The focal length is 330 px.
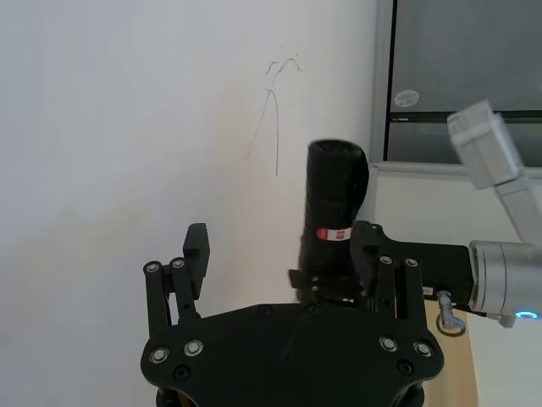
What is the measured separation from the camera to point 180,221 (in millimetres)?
289

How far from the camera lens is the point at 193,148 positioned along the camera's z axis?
29.4 centimetres

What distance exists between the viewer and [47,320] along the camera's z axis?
0.615 feet

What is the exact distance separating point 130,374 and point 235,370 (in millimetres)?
190

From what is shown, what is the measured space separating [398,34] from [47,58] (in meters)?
1.31

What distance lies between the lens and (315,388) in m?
0.10

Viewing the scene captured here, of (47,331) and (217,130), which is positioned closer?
(47,331)

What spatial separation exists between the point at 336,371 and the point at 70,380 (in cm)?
18.5

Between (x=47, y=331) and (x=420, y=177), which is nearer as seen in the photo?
(x=47, y=331)

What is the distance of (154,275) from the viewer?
0.15m

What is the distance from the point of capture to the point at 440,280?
0.27 m

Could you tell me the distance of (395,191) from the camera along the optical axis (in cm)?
90.5

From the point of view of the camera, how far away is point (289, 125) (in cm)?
49.6

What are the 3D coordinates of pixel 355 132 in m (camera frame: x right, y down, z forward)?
(0.252, -0.213, 0.988)

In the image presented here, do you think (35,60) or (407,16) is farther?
(407,16)

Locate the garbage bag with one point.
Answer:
(336,195)

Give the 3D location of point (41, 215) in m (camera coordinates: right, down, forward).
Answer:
(-0.124, 0.006, 0.179)

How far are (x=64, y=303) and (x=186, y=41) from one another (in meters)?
0.21
